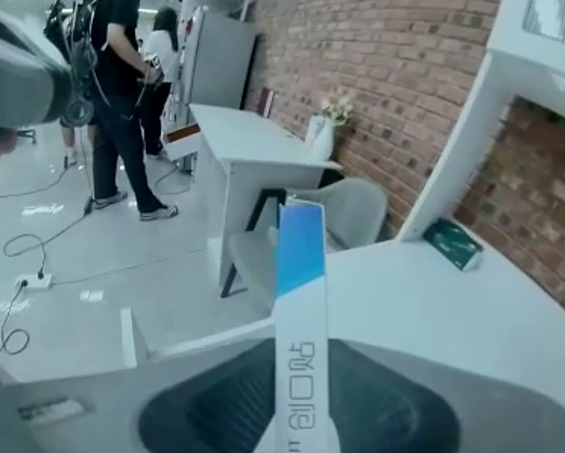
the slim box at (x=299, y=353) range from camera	4 in
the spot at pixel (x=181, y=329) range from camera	42 in
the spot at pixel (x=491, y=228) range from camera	23 in
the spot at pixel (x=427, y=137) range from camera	29 in
